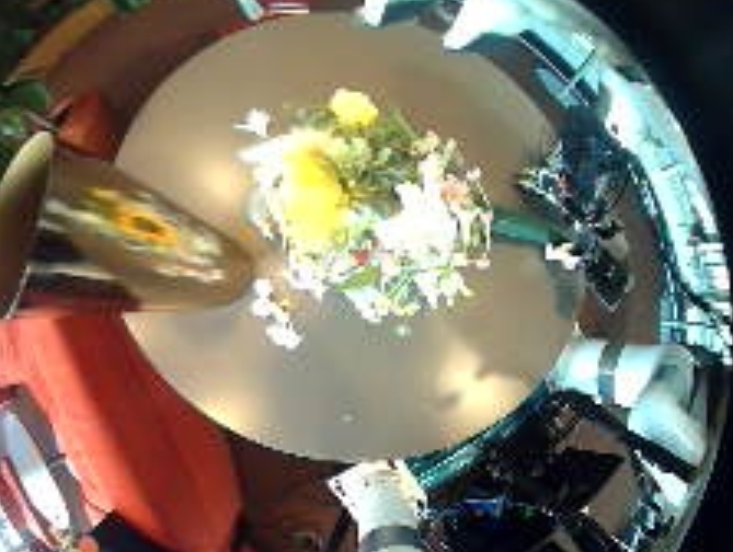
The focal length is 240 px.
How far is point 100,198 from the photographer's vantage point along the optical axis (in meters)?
0.076

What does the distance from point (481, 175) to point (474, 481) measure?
1.759 ft

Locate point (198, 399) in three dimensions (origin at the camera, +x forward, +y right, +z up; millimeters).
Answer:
(269, -239, -175)

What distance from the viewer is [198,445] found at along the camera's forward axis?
2.145ft

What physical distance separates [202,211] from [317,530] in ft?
5.286

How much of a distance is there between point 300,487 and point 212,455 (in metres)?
0.519

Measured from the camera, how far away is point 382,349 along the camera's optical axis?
32.0cm

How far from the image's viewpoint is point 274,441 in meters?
0.277

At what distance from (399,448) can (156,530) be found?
2.606ft

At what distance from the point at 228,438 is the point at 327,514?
0.700 meters

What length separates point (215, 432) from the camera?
0.808 meters

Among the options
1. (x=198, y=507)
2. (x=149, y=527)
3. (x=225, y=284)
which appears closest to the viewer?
(x=225, y=284)

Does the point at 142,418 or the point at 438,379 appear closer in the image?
the point at 438,379

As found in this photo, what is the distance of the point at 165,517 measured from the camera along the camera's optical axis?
0.322 metres

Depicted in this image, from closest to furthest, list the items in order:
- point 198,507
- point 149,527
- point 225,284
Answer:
point 225,284, point 149,527, point 198,507

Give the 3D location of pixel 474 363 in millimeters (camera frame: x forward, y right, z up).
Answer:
(335, 159, -114)

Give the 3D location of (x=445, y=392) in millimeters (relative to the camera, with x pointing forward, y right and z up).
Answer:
(323, 118, -154)

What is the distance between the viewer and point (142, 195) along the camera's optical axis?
0.381ft

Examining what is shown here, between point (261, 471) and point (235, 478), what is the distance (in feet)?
0.471

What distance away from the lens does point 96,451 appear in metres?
0.284

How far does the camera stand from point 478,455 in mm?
386

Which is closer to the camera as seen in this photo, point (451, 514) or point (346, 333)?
point (346, 333)

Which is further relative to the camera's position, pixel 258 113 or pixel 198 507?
pixel 198 507
